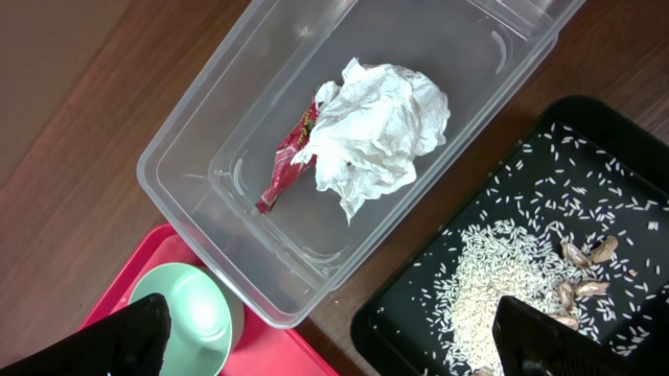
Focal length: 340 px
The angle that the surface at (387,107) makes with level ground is 12°.
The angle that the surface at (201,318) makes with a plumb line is 82°.
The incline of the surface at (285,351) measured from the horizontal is 1°.
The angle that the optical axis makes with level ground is 75°.
